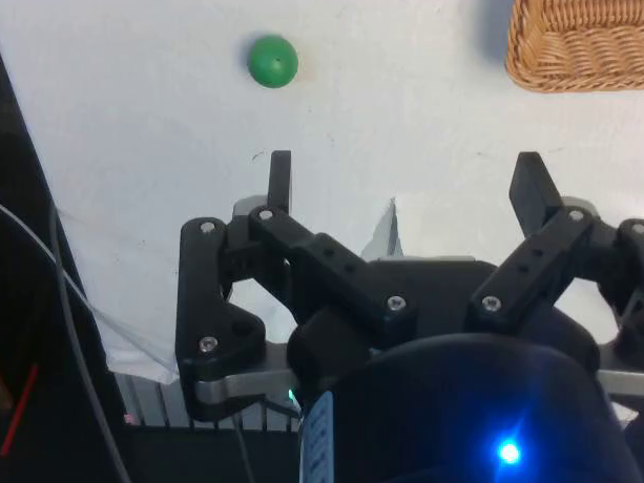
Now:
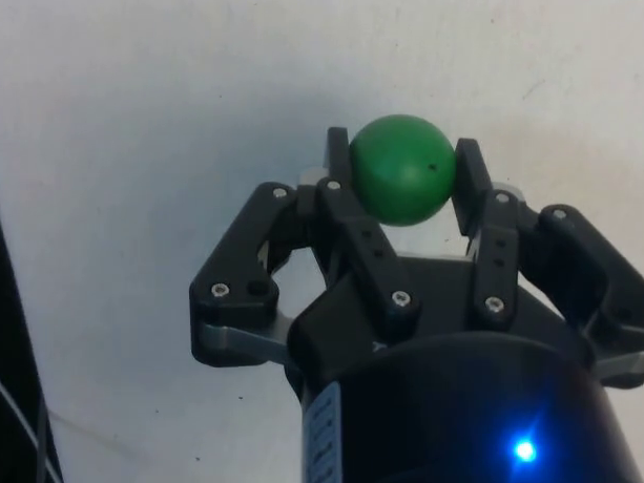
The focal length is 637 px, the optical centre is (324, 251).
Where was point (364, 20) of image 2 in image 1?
out of view
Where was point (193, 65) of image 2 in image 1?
[131, 9]
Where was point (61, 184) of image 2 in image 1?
[59, 90]
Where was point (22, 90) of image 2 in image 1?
[28, 32]
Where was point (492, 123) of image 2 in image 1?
[321, 33]
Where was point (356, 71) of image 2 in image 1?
[232, 7]
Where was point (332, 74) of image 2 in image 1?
[218, 9]
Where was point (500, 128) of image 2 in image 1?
[327, 36]
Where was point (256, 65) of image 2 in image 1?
[170, 7]
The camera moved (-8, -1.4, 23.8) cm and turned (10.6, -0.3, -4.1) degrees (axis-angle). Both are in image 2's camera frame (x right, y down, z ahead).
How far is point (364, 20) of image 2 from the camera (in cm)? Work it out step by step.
Same point in image 1: out of view, so can't triangulate
Depth ≈ 31.8 cm
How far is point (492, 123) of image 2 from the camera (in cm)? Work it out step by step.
Same point in image 1: (321, 33)
Lens distortion: small
Without the rotation = (321, 33) rotated by (-10.6, 0.3, 4.1) degrees = (335, 158)
Shift in x = 335 - 492 = -157 px
Pixels from centre = 335 - 324 = 11 px
Depth = (focal length · move right - pixels from centre · move ahead) / shift = (637 · (-8) - 11 · 23.8) / (-157) = (-5096 - 261.8) / (-157) = -5357.8 / (-157) = 34.1 cm
